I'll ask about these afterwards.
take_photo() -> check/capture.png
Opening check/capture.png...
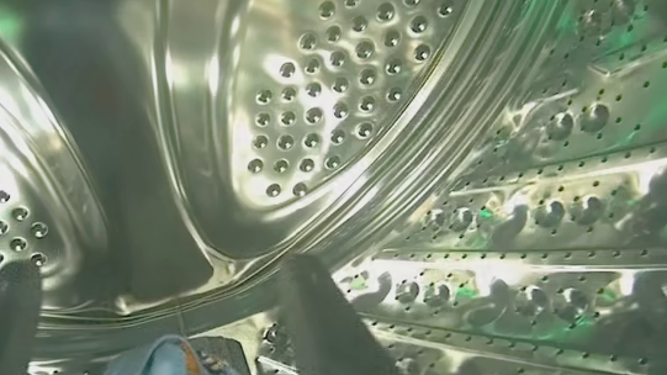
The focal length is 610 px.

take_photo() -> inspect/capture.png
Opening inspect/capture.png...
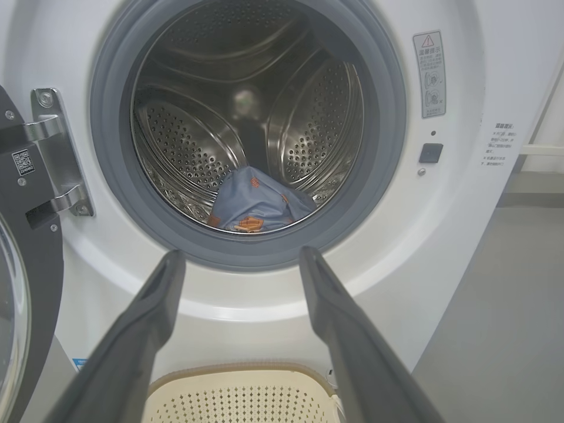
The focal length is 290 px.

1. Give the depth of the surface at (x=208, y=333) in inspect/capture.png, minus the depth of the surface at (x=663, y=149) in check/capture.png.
146 mm
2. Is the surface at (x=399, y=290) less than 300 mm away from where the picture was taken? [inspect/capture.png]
nope
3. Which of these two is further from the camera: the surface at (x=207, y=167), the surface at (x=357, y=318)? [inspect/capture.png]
the surface at (x=207, y=167)
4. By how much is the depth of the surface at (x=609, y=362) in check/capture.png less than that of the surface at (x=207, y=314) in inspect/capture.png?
140 mm
